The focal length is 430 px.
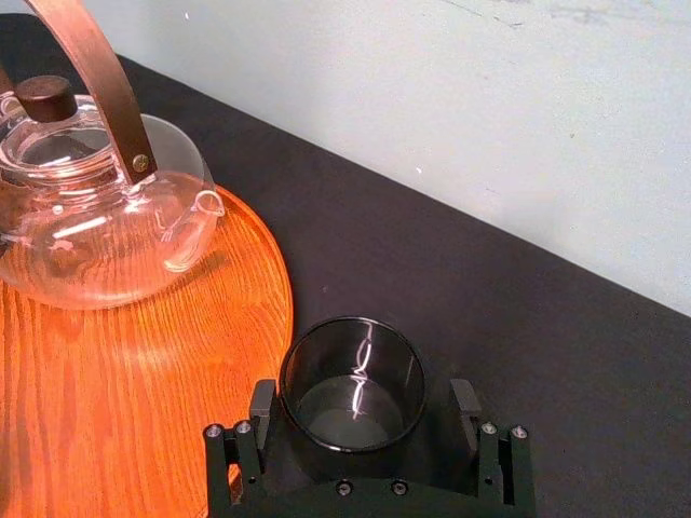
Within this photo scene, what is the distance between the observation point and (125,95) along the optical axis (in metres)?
0.198

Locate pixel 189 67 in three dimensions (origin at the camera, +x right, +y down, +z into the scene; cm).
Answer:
(-18.2, -22.8, 48.4)

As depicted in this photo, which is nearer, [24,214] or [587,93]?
[24,214]

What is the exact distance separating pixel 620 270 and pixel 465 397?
21.3 centimetres

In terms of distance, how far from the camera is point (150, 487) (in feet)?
0.670

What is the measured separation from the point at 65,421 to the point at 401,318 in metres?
0.201

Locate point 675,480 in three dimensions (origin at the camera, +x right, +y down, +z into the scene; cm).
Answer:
(16.8, 11.1, 21.7)

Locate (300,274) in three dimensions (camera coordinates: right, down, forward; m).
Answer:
(-0.034, 0.006, 0.306)

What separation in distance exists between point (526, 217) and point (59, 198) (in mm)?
311

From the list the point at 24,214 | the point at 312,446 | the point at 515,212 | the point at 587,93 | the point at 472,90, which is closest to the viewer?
the point at 312,446

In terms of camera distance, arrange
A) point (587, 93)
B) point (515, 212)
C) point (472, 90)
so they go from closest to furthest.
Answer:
point (587, 93) → point (472, 90) → point (515, 212)

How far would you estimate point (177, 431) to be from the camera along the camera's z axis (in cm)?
22.4

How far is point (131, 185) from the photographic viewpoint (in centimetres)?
22.6

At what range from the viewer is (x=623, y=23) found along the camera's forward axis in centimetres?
22.4

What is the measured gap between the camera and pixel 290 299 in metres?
0.273

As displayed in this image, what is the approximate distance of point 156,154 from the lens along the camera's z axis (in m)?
0.246

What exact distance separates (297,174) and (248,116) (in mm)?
124

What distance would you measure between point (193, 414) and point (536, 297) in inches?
9.20

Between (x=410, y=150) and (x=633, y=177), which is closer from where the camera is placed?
(x=633, y=177)

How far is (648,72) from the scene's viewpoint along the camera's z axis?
0.755ft

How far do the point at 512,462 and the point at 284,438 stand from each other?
0.124 metres

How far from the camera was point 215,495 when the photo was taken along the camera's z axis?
13.3 cm

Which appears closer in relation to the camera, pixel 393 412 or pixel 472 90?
pixel 393 412
